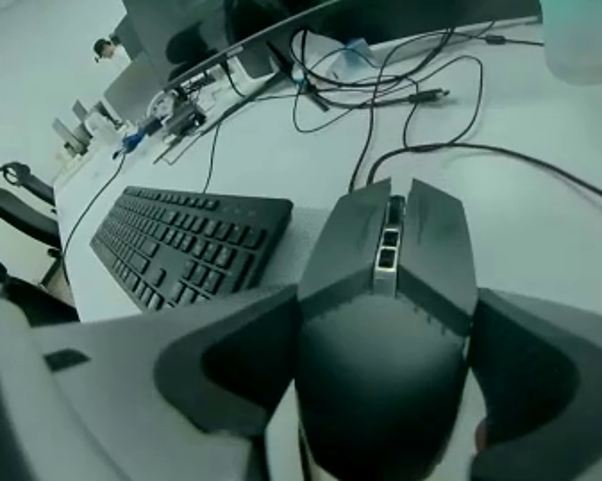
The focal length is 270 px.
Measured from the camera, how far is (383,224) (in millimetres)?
95

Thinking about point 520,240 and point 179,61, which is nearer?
point 520,240

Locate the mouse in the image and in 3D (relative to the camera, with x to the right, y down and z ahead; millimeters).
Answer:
(381, 306), at (23, 21, 80)

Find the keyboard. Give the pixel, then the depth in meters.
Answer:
[190, 238], 0.248 meters

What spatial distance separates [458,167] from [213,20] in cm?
44.9

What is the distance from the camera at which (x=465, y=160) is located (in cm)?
16.9

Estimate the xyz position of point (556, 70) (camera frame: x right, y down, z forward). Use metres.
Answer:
(0.227, -0.145, 0.137)

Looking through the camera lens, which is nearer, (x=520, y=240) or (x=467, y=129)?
(x=520, y=240)

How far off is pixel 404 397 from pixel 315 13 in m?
0.38

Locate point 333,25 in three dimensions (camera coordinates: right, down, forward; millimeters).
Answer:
(32, -364, 372)

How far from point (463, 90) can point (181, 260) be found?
31.3 centimetres

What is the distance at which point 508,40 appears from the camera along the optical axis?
20.3 centimetres

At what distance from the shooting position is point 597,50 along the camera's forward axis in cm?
9.1

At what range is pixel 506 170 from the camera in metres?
0.14

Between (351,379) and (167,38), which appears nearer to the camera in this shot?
(351,379)

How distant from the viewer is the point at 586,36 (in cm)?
8.9

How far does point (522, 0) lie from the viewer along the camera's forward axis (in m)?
0.18

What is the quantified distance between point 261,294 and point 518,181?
0.17m

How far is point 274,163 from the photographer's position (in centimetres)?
31.5
